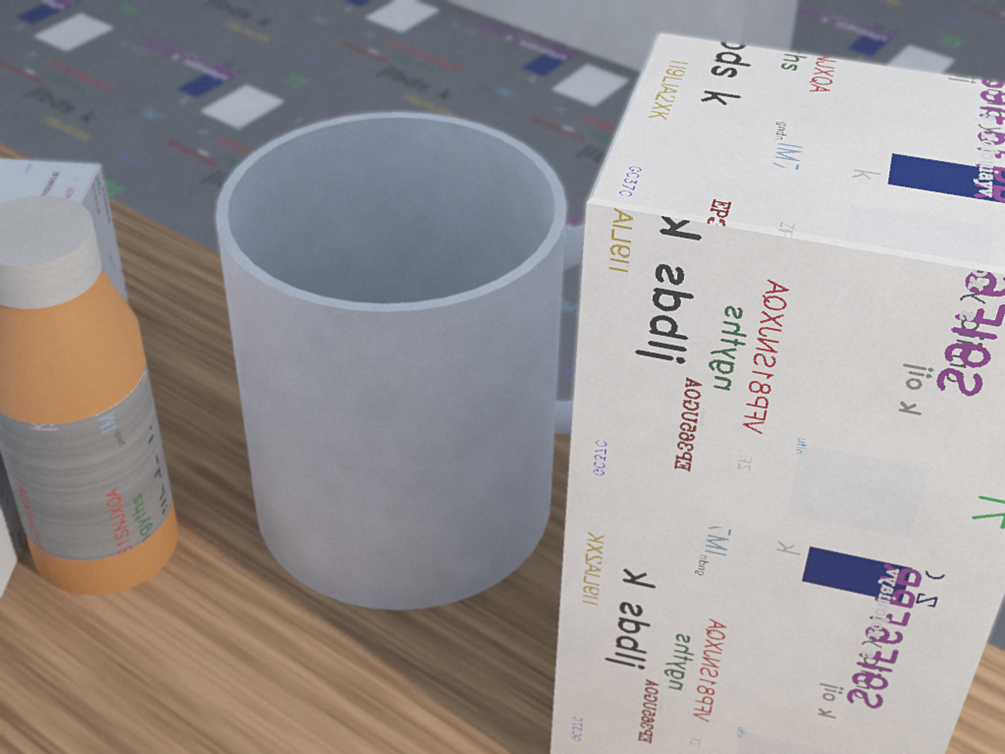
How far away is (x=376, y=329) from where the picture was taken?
0.344 metres

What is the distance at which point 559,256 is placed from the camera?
0.371 metres

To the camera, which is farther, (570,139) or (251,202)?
(570,139)

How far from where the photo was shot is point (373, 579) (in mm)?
404

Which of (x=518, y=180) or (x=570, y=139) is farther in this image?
(x=570, y=139)

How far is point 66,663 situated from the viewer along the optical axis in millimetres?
396

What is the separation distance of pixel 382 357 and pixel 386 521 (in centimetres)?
5.8

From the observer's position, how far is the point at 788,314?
257 mm

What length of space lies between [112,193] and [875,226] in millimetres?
1603

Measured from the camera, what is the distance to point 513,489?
1.314 ft

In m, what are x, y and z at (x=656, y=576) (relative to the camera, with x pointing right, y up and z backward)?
(0.033, -0.043, -0.311)

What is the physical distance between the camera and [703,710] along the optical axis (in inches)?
13.21

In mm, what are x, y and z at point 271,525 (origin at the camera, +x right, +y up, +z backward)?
(-67, -43, -417)

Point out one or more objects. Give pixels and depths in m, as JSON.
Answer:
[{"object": "bottle", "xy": [78, 406], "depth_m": 0.369}]

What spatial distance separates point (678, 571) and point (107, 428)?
160mm

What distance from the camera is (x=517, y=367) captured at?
37.1 cm

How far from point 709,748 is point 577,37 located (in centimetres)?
176.8

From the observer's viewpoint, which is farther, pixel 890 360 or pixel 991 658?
pixel 991 658
